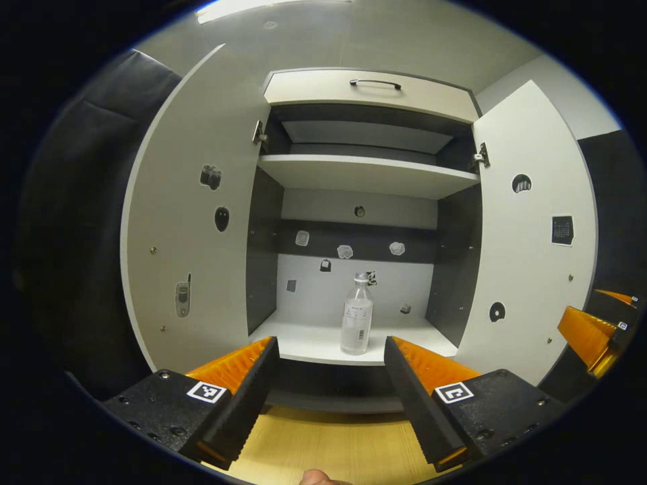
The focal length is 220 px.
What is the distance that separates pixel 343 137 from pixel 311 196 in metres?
0.227

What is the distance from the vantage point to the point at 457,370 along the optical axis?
8.2 cm

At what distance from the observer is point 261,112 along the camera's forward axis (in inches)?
13.62

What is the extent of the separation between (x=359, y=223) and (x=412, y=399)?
56.2cm

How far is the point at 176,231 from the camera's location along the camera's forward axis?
0.637 ft

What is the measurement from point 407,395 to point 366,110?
53.7 centimetres

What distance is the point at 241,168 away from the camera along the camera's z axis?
322 mm

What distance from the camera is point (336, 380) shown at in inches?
18.74

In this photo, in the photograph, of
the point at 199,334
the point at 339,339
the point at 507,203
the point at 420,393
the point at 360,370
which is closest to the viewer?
the point at 420,393

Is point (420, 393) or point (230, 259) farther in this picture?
point (230, 259)

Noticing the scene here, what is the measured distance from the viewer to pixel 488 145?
0.292 meters

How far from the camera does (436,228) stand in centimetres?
59.3

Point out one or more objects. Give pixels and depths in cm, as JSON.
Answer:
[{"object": "cabinet", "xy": [367, 175], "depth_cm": 45.5}, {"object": "bottle", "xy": [356, 322], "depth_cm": 37.9}]

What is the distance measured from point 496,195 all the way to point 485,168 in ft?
0.253

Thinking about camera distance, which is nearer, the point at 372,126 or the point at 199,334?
the point at 199,334

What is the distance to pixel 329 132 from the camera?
541 millimetres

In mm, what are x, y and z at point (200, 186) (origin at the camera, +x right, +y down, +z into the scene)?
(-152, -78, 227)

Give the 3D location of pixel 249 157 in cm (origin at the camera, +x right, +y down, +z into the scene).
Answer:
(-13.4, -17.2, 34.0)
